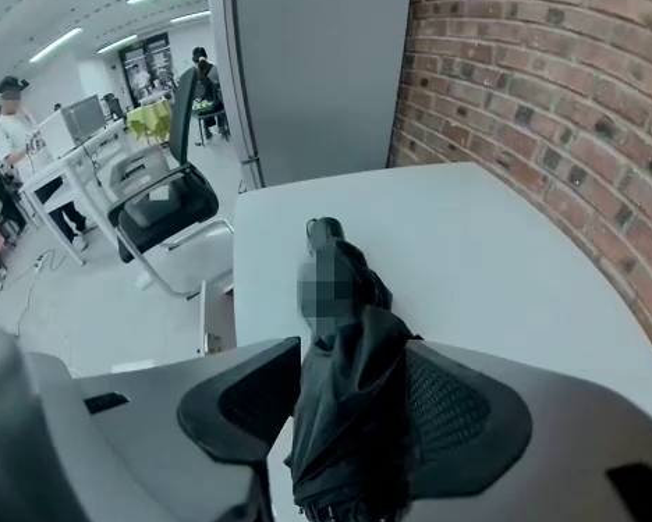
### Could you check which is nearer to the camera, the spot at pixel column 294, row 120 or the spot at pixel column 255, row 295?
The spot at pixel column 255, row 295.

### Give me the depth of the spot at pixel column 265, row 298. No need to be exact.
25cm.

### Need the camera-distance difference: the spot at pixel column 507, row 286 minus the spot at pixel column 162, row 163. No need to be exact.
-46cm.

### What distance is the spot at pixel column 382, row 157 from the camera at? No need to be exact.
75cm.

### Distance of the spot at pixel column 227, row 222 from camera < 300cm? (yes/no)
Yes.

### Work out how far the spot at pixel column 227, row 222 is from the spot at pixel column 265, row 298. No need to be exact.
139cm.

